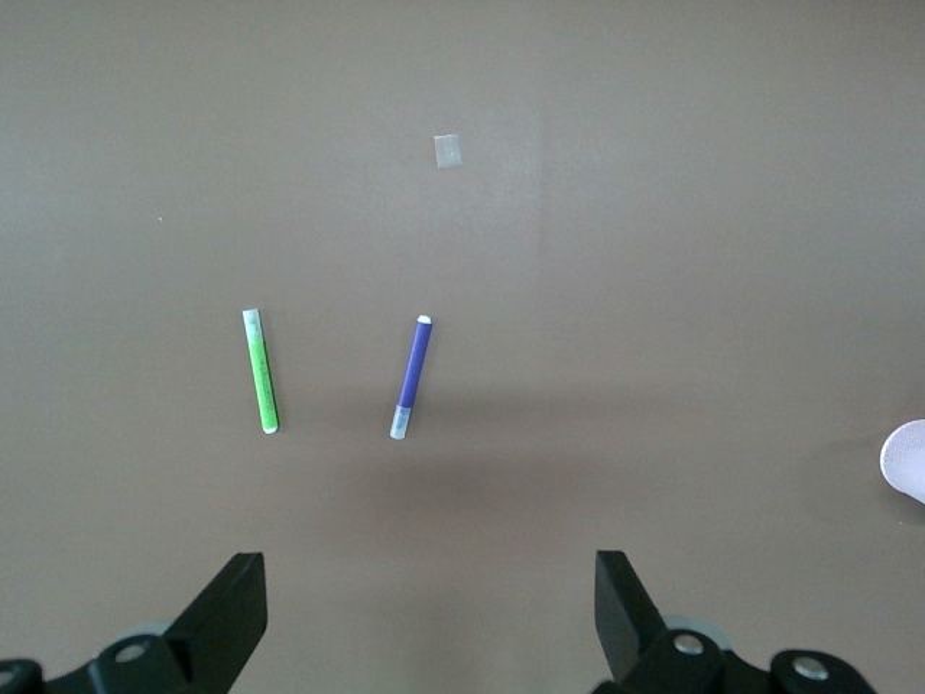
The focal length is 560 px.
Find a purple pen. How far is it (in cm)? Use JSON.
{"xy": [422, 333], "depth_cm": 56.2}
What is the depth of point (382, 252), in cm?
55.7
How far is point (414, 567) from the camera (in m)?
0.61
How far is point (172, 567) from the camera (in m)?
0.62
